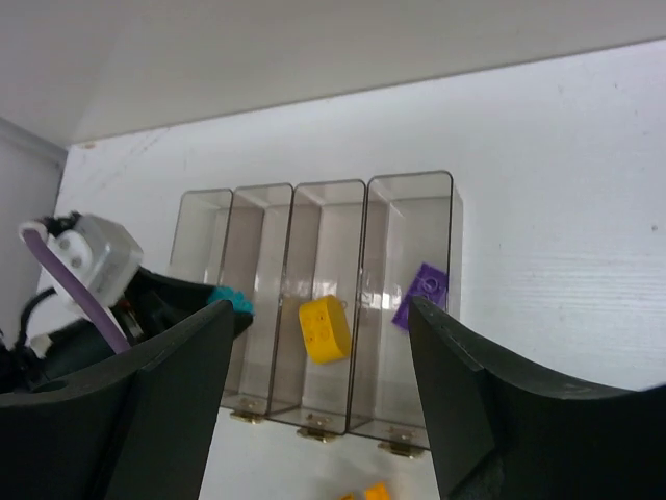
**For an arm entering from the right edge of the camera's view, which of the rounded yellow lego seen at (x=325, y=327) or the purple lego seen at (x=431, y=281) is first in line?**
the purple lego

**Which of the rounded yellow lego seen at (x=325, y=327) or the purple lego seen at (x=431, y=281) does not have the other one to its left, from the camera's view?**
the rounded yellow lego

